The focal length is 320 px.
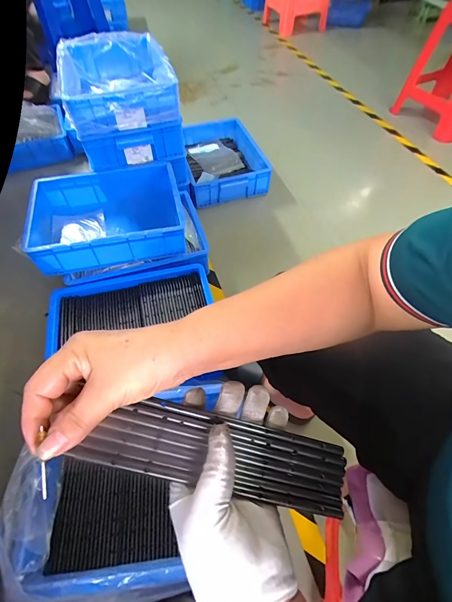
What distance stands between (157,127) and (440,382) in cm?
98.8

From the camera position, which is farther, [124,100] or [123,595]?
[124,100]

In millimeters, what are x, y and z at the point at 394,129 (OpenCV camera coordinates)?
(923, -944, 1740)

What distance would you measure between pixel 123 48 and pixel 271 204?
79.7 centimetres

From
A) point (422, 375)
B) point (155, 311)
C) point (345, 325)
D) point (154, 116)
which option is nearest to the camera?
point (345, 325)

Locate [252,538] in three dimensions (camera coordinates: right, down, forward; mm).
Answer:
(17, 157, 210)

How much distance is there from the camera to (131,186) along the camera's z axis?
40.94 inches

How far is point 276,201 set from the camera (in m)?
1.37

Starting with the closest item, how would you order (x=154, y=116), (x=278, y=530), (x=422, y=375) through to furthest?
1. (x=278, y=530)
2. (x=422, y=375)
3. (x=154, y=116)

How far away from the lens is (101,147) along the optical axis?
972mm

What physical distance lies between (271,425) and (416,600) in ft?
0.76

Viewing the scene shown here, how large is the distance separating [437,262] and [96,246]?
0.79 meters

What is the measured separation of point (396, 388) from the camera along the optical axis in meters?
0.36

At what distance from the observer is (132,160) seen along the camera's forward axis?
1.03 metres

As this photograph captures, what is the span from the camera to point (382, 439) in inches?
14.86

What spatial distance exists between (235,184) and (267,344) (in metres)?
1.02

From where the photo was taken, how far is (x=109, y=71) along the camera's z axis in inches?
46.71

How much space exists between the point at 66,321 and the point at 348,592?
30.61 inches

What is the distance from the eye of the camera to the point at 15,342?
93.1cm

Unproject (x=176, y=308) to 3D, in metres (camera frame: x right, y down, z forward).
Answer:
(-0.131, 0.019, 0.840)

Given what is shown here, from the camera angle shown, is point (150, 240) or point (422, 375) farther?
point (150, 240)

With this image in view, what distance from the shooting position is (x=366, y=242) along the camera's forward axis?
311mm

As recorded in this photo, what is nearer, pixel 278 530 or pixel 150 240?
pixel 278 530
